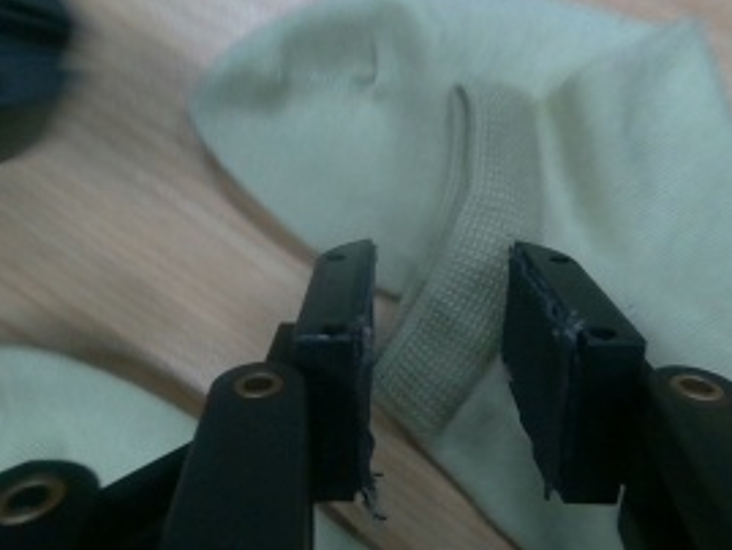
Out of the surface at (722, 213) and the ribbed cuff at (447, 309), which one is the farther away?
surface at (722, 213)
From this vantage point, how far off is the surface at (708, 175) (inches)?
4.7
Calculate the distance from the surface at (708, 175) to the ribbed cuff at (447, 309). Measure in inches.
2.7
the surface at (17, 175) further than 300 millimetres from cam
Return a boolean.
False
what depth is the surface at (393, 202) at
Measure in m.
0.118
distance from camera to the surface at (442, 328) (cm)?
9.3
